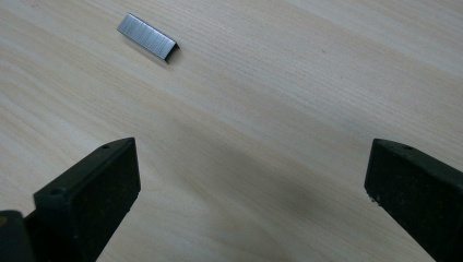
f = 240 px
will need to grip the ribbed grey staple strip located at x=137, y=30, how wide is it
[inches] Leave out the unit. 0.5
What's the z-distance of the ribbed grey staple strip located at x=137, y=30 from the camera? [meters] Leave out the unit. 0.137
